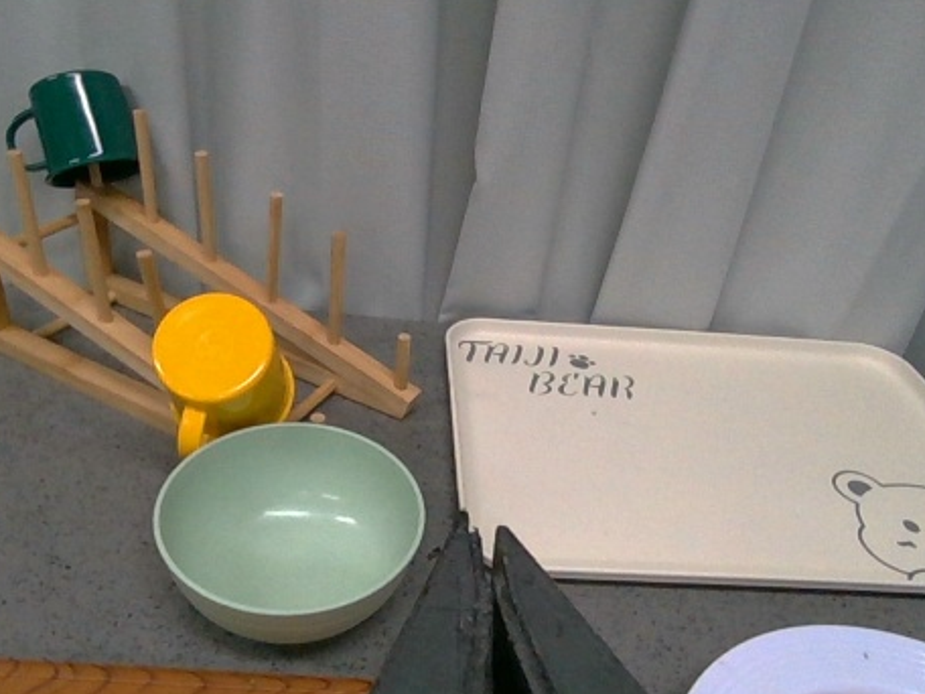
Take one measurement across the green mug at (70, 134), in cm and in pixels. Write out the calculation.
Physical span ~ 8.1 cm
Edges: (64, 73), (76, 184)
Span in the image = sqrt((76 - 64)**2 + (184 - 73)**2) = 112 px
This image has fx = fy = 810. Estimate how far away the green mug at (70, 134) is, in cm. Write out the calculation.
Distance from the camera = focal length * physical span / span in the image = 810 * 8.1 / 112 = 58.6 cm
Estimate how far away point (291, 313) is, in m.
0.609
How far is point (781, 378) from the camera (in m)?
0.668
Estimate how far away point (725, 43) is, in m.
0.543
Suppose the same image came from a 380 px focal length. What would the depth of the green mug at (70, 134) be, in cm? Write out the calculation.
Distance from the camera = focal length * physical span / span in the image = 380 * 8.1 / 112 = 27.5 cm
